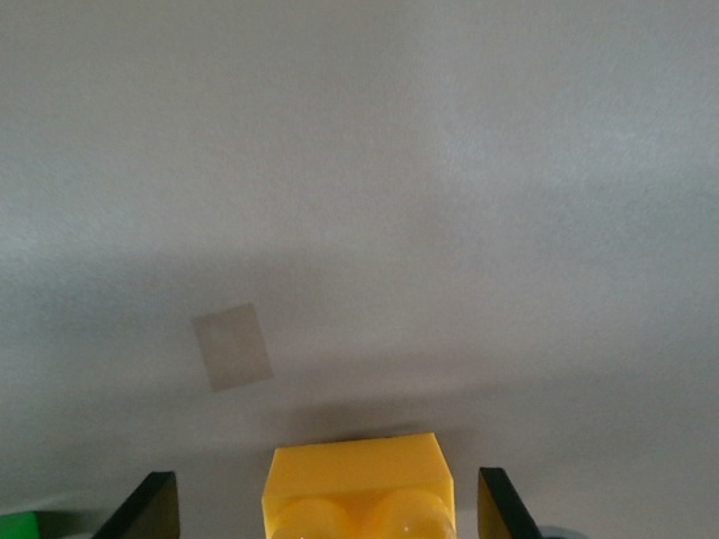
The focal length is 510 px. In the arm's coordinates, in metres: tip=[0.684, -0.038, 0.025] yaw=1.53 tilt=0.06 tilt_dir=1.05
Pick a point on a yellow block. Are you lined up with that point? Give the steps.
Yellow block: pixel (356, 506)
Where the gripper would land: (330, 470)
Error right in the image ≈ 0.008 m
Error up in the image ≈ -0.009 m
Image right, in the arm's axes = (cos(yaw), sin(yaw)) = (cos(1.53), sin(1.53)) = (0.041, 0.999)
Image up, in the arm's axes = (-sin(yaw), cos(yaw)) = (-0.999, 0.041)
Move = error right * image right + error up * image up = 0.008 * (0.041, 0.999) + (-0.009) * (-0.999, 0.041) = (0.009, 0.008) m
New position = tip + move = (0.684, -0.038) + (0.009, 0.008) = (0.693, -0.030) m
Length of the move = sqrt(0.009^2 + 0.008^2) = 0.012 m
Lined up (within 0.02 m)? 0.012 < 0.02, so yes
